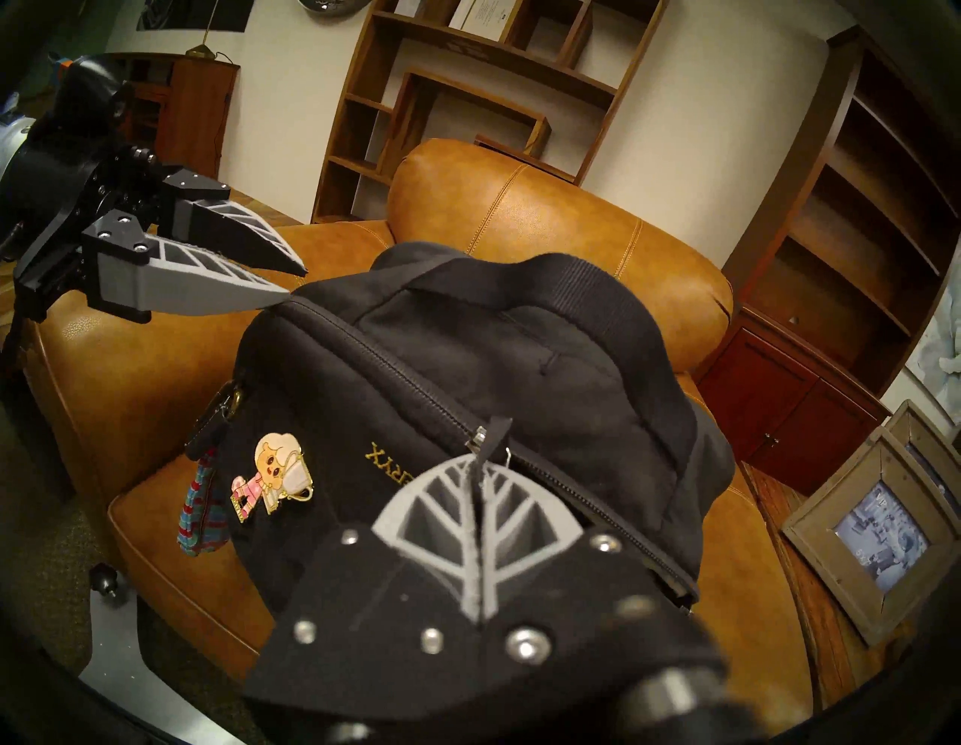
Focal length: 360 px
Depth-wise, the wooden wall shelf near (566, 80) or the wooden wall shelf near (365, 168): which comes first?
the wooden wall shelf near (566, 80)

